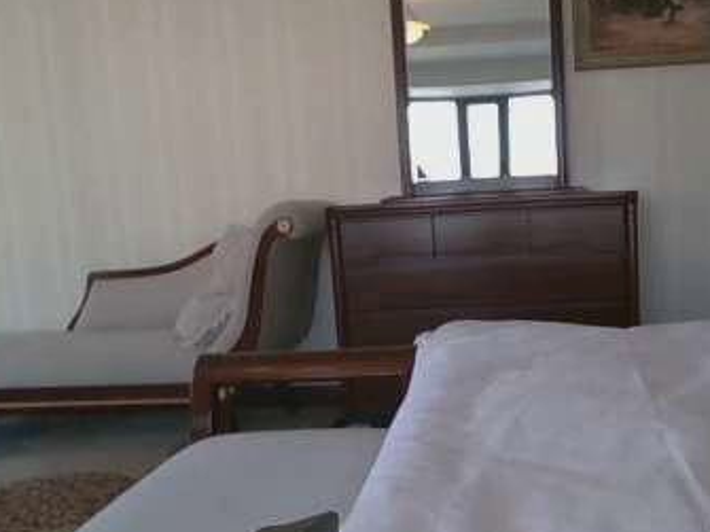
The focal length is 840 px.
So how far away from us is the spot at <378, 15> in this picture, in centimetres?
I'd say 348.5 centimetres.
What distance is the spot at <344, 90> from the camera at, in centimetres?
That's 353.5 centimetres.
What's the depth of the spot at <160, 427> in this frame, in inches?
It's about 134.8 inches away.
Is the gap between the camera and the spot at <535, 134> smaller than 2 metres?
No.
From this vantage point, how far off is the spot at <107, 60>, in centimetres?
Maybe 371.5 centimetres.
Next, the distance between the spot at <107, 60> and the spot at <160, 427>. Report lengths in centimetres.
Somewhere around 153.1 centimetres.
